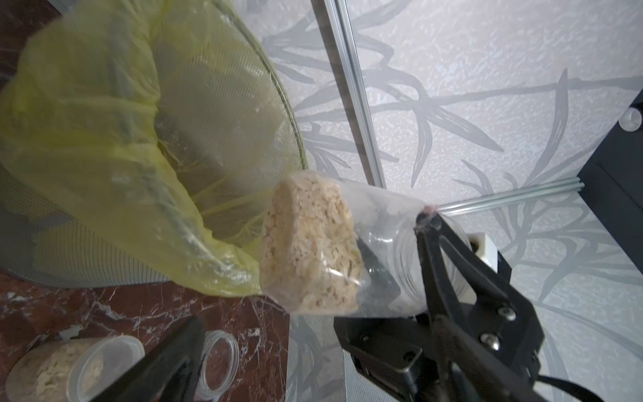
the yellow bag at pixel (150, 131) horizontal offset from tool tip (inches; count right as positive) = -3.5
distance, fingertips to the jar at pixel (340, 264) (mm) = 26
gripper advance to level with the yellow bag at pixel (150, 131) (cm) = 5.9
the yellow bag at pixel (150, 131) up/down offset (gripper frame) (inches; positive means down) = -2.5
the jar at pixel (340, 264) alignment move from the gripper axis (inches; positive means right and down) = 0.3, -0.8
